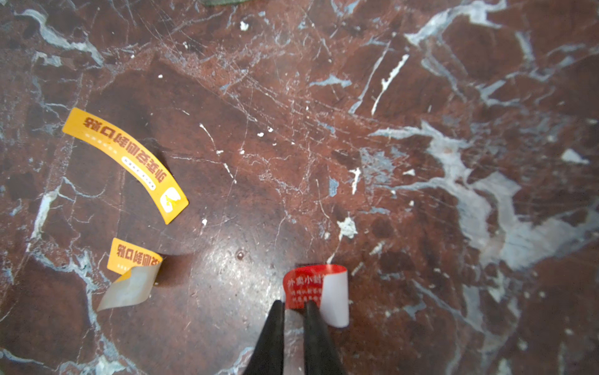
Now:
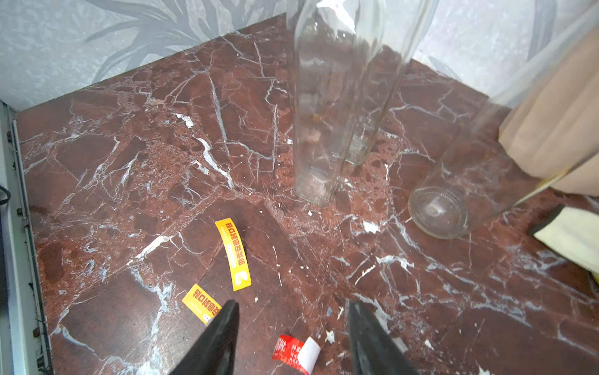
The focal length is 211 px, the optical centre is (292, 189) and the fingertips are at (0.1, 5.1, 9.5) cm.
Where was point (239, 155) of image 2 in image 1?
out of view
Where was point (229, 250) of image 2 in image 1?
[134, 168]
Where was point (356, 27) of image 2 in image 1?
out of view
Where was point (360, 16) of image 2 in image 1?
out of view
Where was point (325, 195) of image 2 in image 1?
out of view
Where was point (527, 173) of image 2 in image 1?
out of view
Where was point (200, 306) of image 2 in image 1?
[132, 265]
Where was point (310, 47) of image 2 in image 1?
out of view
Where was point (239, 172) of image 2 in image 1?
[103, 29]
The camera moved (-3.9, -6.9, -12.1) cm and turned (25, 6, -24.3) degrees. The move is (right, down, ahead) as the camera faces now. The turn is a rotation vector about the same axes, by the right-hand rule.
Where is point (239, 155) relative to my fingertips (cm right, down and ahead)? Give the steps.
Same point in image 1: out of view, so can't triangulate
Depth ~ 32.8 cm
Right of the camera ~ -8.4 cm
Down from the camera ~ -4.9 cm
From the fingertips = (right, down, depth) - fingertips = (-8.4, -4.9, 32.8) - (0.1, 5.1, 9.5) = (-8.5, -10.0, 23.3) cm
Would closing now pinch that exact spot? no
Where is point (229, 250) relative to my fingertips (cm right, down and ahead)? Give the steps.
Same point in image 1: (134, 168)
Lens distortion: small
With the camera's turn undone = (134, 168) rotated by (-25, -6, 24.3) degrees = (105, 187)
Disparity in x = 105 - 229 = -124 px
Pixels from centre = 105 - 292 = -187 px
Depth = (focal length * move right - pixels from centre * move ahead) / disparity = (211 * (-3.9) - (-187) * (-12.1)) / (-124) = (-822.9 - 2262.7) / (-124) = -3085.6 / (-124) = 24.9 cm
Right of the camera ~ -7.4 cm
Down from the camera ~ 6.7 cm
From the fingertips = (right, down, depth) - fingertips = (-7.4, 6.7, 24.9) - (0.1, 5.1, 9.5) = (-7.5, 1.6, 15.4) cm
Would closing now pinch that exact spot? no
